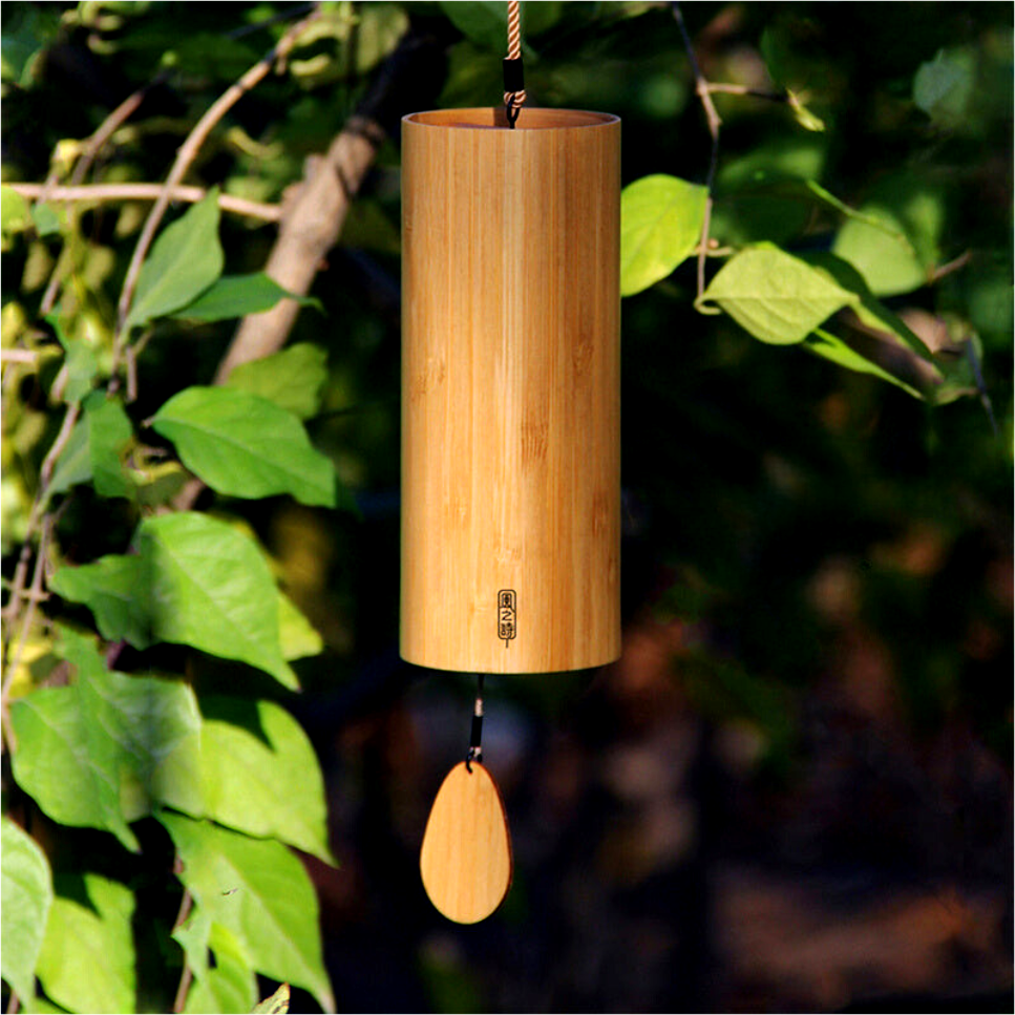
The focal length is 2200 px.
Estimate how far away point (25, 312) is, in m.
0.799
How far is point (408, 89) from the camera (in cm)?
81.2
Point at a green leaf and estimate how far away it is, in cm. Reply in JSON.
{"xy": [107, 744], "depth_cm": 69.1}
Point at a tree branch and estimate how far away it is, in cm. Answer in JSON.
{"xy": [335, 189], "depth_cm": 80.2}
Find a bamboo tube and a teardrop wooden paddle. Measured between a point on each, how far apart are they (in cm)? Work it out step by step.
Bamboo tube: pixel (510, 389), depth ≈ 63.8 cm
Teardrop wooden paddle: pixel (466, 847), depth ≈ 66.1 cm
Difference in the image plane ≈ 13.7 cm
Depth difference = 66.1 − 63.8 = 2.3 cm
Straight-line distance = √(difference in the image plane² + depth difference²) = √(13.7² + 2.3²) = 13.9 cm
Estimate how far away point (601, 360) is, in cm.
65.3
